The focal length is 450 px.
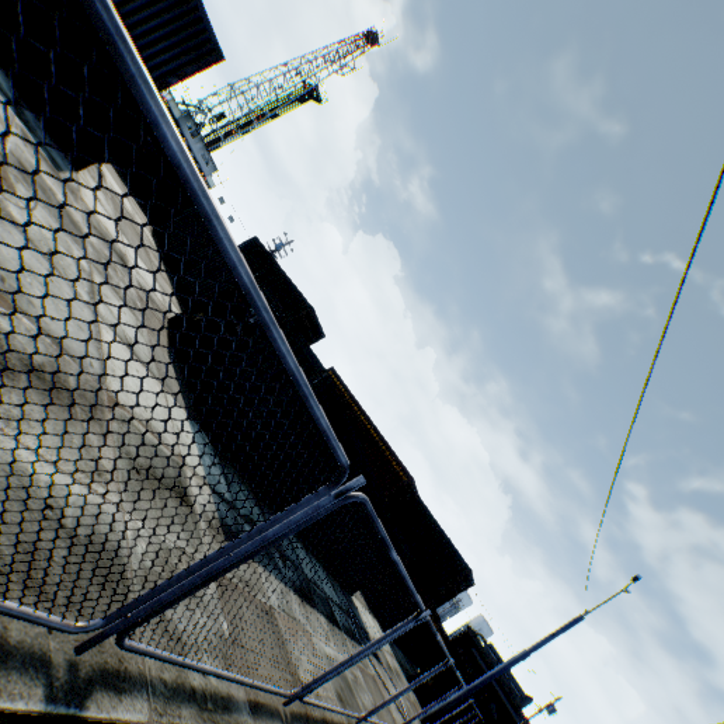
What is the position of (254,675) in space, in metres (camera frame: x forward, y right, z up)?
(5.05, -1.30, -3.79)

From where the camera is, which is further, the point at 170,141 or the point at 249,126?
the point at 249,126

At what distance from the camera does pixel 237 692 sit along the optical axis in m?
4.43

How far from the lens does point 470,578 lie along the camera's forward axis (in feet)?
88.1

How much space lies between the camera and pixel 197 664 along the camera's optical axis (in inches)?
143

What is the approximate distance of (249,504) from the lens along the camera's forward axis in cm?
973

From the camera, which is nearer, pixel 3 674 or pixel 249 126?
pixel 3 674

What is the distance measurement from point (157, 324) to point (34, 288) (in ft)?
19.8

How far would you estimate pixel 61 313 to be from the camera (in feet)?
18.5

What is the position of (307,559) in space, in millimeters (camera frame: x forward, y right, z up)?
(13078, -1680, -6015)

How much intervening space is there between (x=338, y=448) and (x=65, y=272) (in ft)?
20.5

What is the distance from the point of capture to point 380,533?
369cm

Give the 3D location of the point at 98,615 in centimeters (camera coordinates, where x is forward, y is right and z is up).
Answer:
(309, -198, -191)

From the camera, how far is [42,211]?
7.34 m

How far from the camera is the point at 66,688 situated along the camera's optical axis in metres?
2.46

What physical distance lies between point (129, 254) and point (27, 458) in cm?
1123

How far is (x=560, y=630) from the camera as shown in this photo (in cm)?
1809

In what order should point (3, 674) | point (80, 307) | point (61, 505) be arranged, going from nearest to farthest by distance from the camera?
point (3, 674), point (61, 505), point (80, 307)

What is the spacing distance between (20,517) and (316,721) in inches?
219

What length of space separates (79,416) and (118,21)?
14.3 feet

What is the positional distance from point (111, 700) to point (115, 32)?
144 inches

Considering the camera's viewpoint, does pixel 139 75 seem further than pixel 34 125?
No

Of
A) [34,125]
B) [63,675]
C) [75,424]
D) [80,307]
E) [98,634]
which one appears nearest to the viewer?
[63,675]
